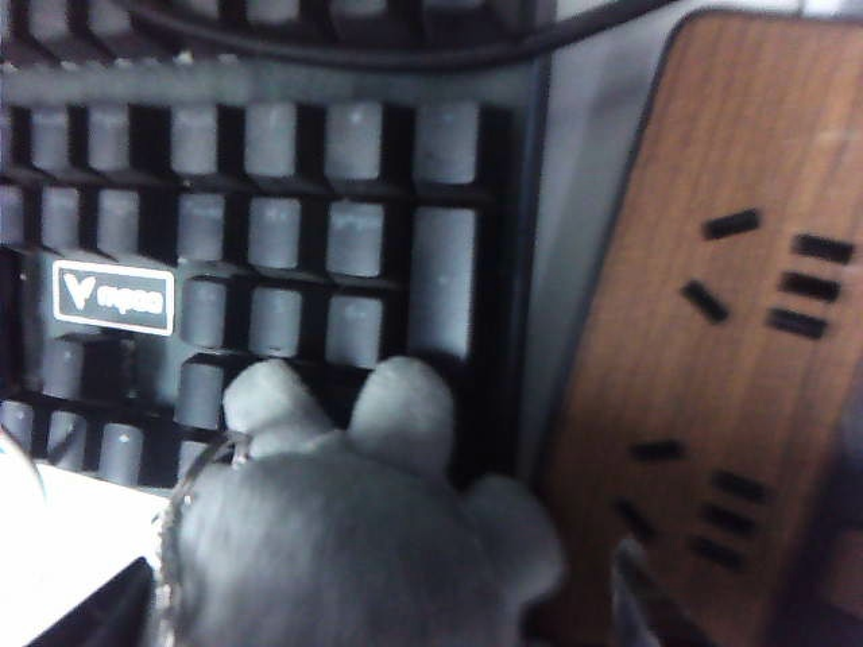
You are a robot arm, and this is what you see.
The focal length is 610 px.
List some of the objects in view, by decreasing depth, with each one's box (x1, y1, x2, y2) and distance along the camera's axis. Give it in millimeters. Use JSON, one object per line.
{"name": "black keyboard", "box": [0, 0, 547, 487], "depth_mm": 146}
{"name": "black cable", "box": [113, 0, 680, 71], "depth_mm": 114}
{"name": "brown wooden power strip", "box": [539, 12, 863, 647], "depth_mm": 106}
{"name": "gray plush toy", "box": [174, 357, 564, 647], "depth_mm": 86}

